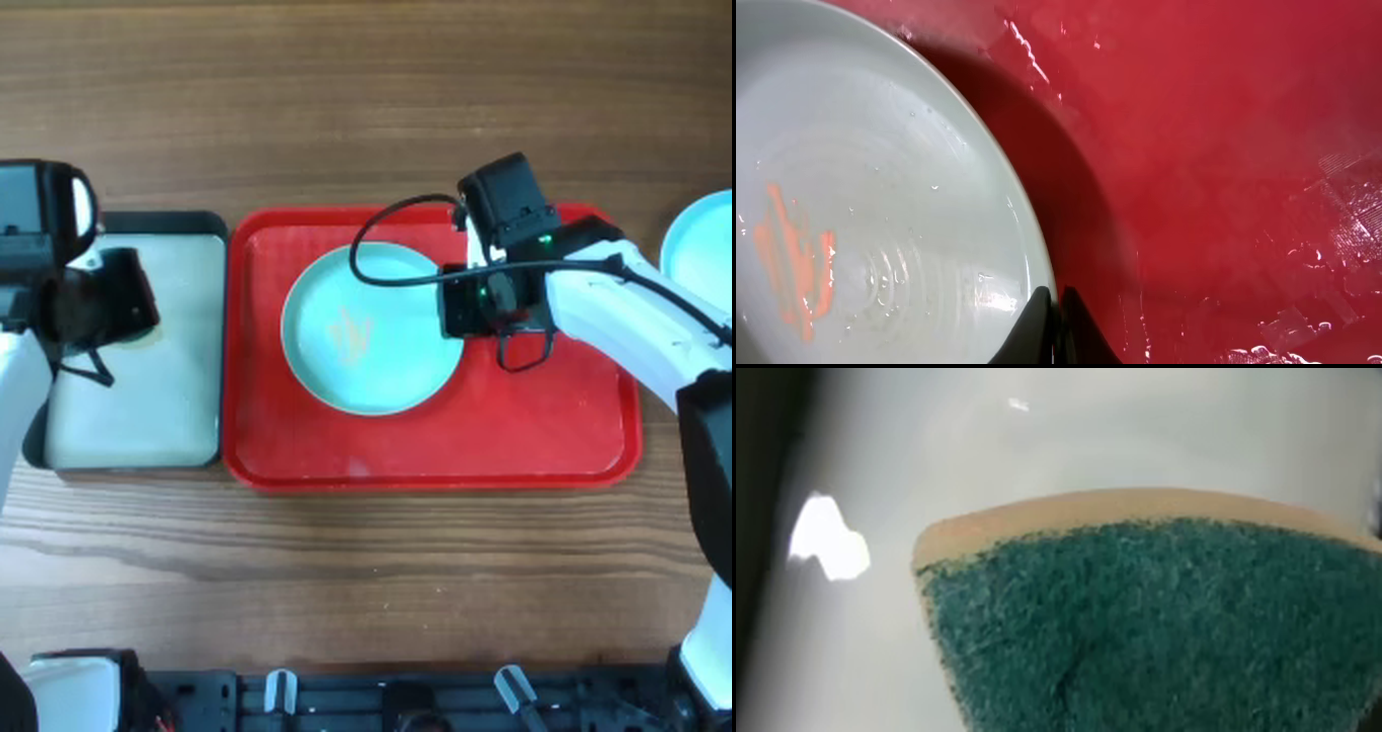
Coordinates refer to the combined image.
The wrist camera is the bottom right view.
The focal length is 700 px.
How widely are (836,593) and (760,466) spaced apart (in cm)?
3.9

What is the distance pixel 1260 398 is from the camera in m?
0.215

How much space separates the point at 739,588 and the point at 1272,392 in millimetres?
163

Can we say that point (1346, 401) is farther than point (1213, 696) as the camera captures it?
Yes

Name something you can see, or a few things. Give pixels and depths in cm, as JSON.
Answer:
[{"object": "black-rimmed tray", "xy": [863, 463], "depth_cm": 21.7}, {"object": "green sponge", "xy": [1165, 658], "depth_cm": 8.5}]

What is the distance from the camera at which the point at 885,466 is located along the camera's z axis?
217mm

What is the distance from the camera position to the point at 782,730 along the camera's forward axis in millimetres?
215

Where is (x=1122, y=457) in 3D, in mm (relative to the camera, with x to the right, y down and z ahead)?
(20, -28, 216)

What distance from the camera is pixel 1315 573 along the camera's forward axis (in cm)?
8.6

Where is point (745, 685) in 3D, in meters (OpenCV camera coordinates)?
(-0.088, 0.040, 0.216)

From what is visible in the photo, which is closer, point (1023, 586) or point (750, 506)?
point (1023, 586)

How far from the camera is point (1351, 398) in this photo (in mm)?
214

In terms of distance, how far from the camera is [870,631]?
0.216 metres

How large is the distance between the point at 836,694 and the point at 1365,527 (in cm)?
16.9

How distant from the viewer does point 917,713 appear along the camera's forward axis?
21.5cm

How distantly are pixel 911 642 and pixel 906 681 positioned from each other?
0.46 inches

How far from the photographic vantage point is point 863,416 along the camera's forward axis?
218mm
